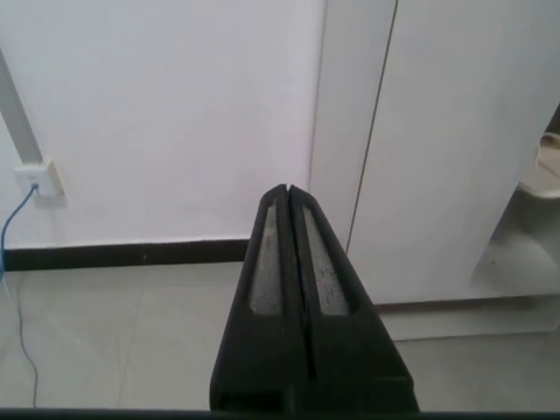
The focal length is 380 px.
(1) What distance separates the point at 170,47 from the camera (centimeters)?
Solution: Its depth is about 58.2 centimeters.
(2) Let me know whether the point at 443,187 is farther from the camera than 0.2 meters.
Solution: yes
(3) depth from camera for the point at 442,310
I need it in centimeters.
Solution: Its depth is about 77.9 centimeters.
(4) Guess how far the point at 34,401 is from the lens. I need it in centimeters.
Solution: Around 58.8 centimeters.
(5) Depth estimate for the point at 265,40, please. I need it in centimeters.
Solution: Depth: 59.8 centimeters.
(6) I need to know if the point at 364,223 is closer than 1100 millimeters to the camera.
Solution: yes
